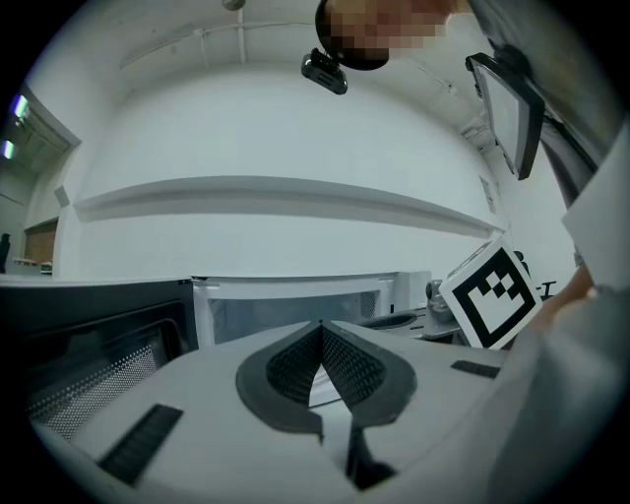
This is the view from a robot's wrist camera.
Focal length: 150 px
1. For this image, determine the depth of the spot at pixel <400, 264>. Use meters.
0.944 meters.
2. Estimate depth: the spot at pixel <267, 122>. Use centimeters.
67.9 centimeters.
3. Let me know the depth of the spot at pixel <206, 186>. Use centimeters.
65.9 centimeters.
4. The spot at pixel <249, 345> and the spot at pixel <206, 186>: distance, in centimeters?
90.9 centimeters.
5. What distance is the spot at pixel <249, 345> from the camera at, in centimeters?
7.2 centimeters.
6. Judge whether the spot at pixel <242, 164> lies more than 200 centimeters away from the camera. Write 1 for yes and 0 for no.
0
